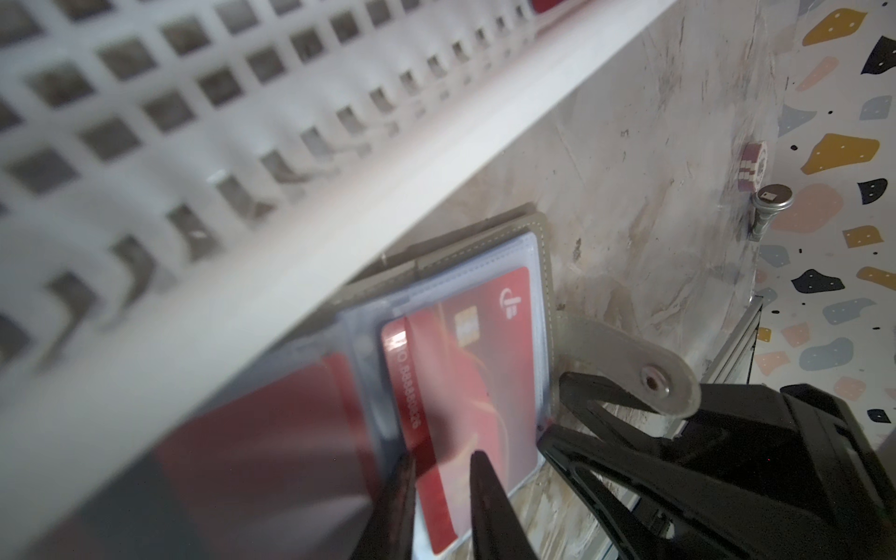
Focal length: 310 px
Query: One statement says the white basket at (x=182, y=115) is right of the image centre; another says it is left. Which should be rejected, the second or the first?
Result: the first
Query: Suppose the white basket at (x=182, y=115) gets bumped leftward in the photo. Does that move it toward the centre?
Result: no
